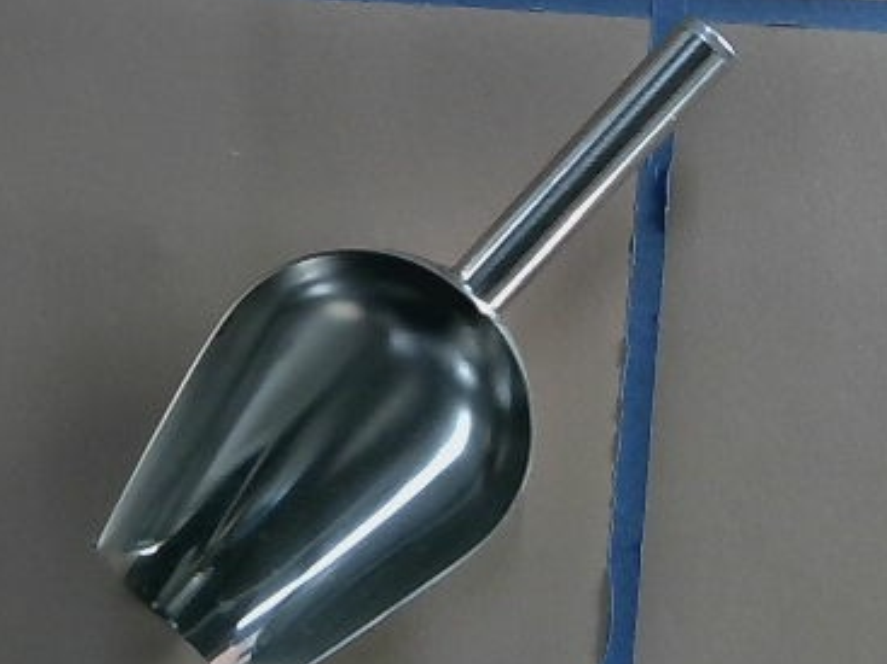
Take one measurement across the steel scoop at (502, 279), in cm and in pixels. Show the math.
Real size: about 23.7 cm
Edges: (161, 620), (731, 51)
Size in pixels = sqrt((731 - 161)^2 + (620 - 51)^2) = 805 px
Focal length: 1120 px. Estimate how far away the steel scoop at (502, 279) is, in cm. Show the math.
Depth = focal length * real size / size in pixels = 1120 * 23.7 / 805 = 33.0 cm
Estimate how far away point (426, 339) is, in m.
0.322
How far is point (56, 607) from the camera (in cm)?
36.3
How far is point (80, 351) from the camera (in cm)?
36.4
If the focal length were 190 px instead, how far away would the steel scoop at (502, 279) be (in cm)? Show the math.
Depth = focal length * real size / size in pixels = 190 * 23.7 / 805 = 5.6 cm
